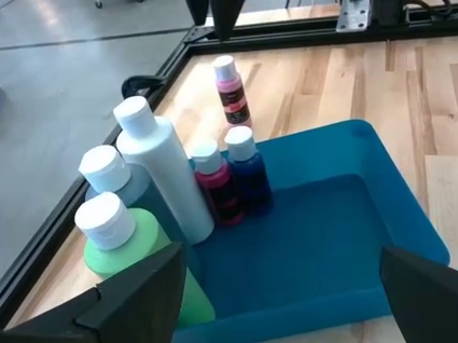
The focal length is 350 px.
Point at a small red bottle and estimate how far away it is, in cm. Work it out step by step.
Pixel: (211, 168)
Endpoints: (203, 190), (232, 177)
Size in pixels = sqrt((232 - 203)**2 + (190 - 177)**2) = 32 px
Real size ~ 3.0 cm
Distance from the camera = focal length * real size / size in pixels = 350 * 3.0 / 32 = 32.8 cm
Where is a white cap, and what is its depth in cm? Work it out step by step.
Pixel: (103, 220)
Endpoints: (89, 201), (123, 243)
Size in pixels = sqrt((123 - 89)**2 + (243 - 201)**2) = 54 px
Real size ~ 3.1 cm
Distance from the camera = focal length * real size / size in pixels = 350 * 3.1 / 54 = 20.1 cm
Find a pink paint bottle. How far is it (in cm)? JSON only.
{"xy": [229, 79], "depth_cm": 44.0}
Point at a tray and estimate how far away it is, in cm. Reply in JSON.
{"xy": [290, 284], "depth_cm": 32.4}
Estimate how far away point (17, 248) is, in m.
1.72
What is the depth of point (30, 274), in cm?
38.3
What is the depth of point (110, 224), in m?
0.20
